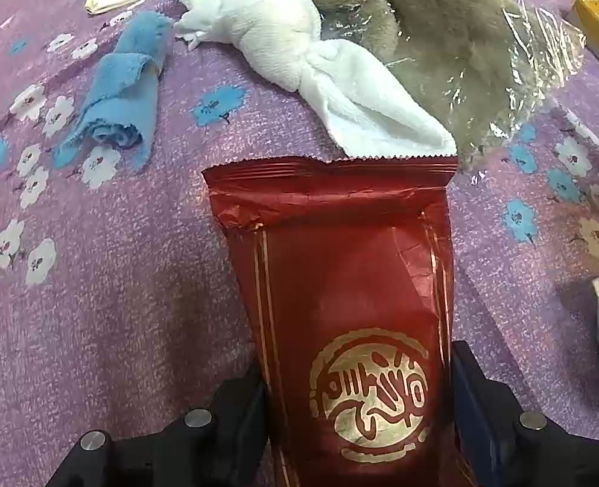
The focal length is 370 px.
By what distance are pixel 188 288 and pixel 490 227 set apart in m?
0.129

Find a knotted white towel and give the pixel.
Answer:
(308, 54)

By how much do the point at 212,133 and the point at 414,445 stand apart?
152 mm

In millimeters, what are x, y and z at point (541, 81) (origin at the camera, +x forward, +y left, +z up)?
(128, -104, 75)

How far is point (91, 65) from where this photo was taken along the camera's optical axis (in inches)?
7.43

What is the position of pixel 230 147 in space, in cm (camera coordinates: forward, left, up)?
(16.3, 3.2, 4.3)

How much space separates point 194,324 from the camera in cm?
13.2

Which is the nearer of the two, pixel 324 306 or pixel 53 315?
pixel 324 306

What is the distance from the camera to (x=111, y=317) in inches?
5.26

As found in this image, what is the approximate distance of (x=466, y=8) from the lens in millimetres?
135

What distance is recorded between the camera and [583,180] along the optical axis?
160 mm

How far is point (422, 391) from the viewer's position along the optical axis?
0.316 feet

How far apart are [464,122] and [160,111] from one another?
14.7 centimetres

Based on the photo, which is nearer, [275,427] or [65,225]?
[275,427]

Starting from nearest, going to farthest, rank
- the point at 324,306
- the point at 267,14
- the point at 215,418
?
1. the point at 215,418
2. the point at 324,306
3. the point at 267,14

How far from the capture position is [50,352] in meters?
0.127

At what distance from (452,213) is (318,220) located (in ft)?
0.220

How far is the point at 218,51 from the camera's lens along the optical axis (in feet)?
0.628

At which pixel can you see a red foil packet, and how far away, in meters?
[349,302], 0.107 meters

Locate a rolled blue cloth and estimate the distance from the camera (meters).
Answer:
[121, 88], 0.144 meters
